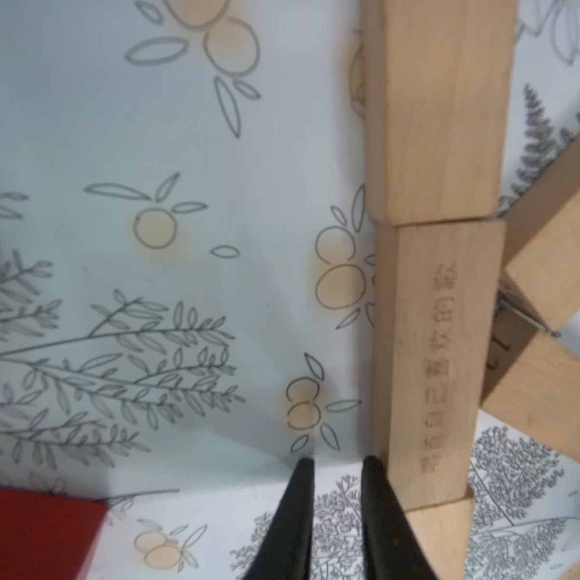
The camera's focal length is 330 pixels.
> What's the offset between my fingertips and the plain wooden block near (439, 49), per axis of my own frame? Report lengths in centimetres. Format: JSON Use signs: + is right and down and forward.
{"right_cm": 1.8, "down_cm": -9.7, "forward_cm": 0.4}
